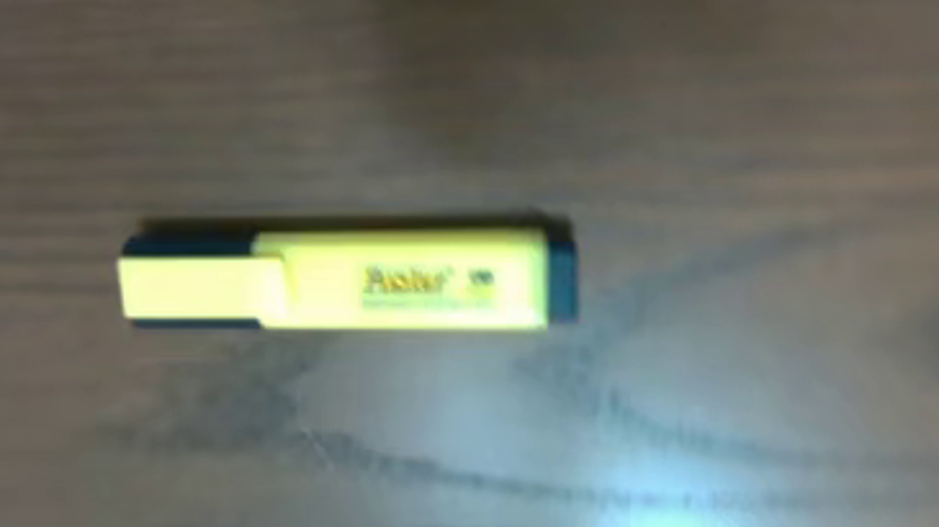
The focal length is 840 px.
Query: Compute the real length of the yellow highlighter.
Result: I'd put the yellow highlighter at 4.5 in.
Query: How wide is the yellow highlighter, for grasping purposes?
Result: My estimate is 1.2 in.
Query: At what distance from the camera does the yellow highlighter appear?
Result: 8.4 in.
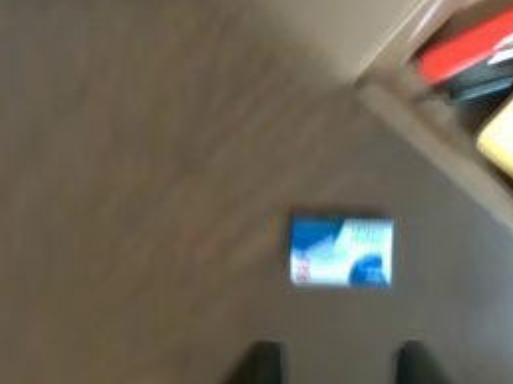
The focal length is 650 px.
Query: How wide is the small blue-and-white packet, for grasping purposes?
Result: My estimate is 2.1 in.
Query: At what distance from the camera does the small blue-and-white packet appear?
Result: 13.2 in.
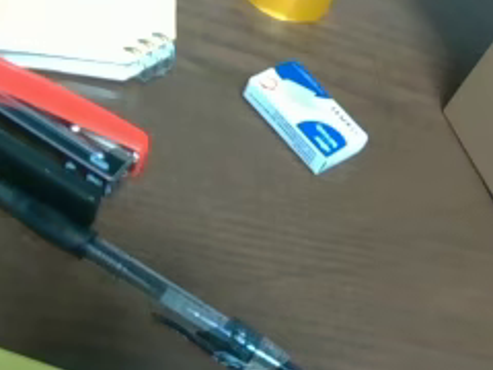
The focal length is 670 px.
Query: At what distance from the camera does the small blue-and-white packet appear?
Result: 11.7 in.
